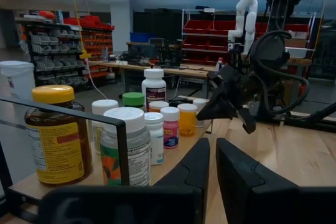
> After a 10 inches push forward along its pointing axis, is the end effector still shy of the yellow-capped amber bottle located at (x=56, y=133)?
no
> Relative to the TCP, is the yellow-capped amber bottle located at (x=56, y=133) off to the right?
no
